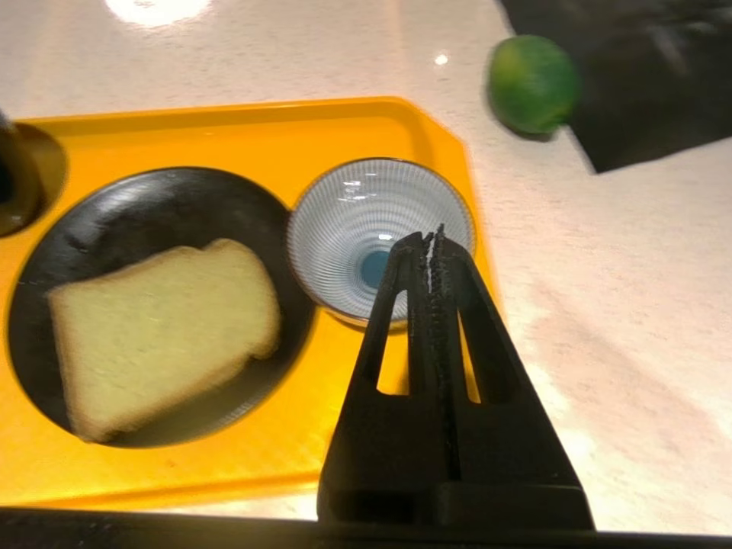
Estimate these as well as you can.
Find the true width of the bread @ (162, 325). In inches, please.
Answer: 5.3 in.
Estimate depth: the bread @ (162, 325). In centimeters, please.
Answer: 31.0 cm.
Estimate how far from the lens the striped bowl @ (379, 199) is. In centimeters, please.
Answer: 34.1 cm.
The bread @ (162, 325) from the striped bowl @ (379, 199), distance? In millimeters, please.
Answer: 163 mm.
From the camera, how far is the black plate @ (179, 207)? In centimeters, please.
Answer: 36.0 cm.
